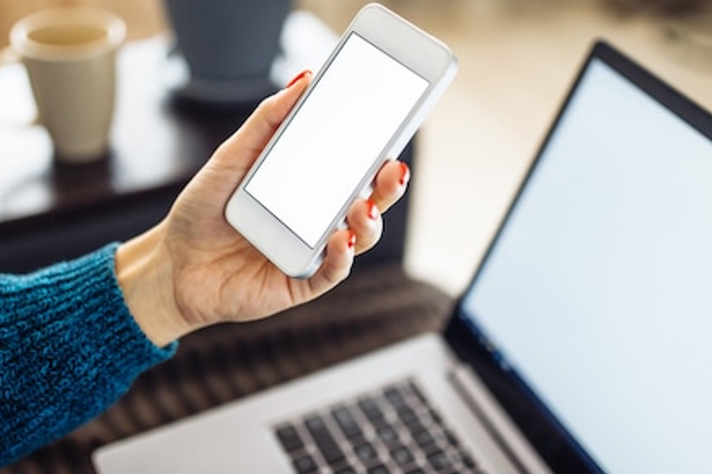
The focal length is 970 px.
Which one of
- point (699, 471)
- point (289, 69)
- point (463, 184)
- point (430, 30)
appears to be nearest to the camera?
point (699, 471)

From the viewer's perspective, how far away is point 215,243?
0.60 m

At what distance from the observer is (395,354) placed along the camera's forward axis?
0.71 meters

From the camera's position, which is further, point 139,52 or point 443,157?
point 443,157

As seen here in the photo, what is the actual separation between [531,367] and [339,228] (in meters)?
0.17

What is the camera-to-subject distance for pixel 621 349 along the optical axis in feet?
1.86

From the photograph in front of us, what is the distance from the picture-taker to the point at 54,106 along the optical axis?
0.76 meters

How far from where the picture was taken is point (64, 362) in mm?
576

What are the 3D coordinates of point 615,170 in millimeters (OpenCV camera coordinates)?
(155, -40, 582)

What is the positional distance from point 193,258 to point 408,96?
163 millimetres

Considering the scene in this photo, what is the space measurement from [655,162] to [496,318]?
0.54 ft

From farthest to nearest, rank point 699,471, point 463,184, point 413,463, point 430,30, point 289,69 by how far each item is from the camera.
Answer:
point 430,30 > point 463,184 > point 289,69 > point 413,463 > point 699,471

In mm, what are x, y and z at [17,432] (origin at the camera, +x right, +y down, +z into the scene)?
(-204, 118, 586)

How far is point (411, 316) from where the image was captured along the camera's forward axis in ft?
2.69

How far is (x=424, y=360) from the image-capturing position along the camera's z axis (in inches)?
27.6

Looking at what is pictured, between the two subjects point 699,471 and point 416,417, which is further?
point 416,417

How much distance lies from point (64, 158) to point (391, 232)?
293 mm

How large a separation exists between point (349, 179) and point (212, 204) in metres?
0.09

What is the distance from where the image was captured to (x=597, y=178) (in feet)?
1.95

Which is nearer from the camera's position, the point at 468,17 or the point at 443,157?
the point at 443,157

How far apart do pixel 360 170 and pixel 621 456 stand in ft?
0.74

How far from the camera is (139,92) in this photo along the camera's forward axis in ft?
2.91

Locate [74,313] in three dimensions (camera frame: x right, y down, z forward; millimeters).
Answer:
(-167, 45, 577)
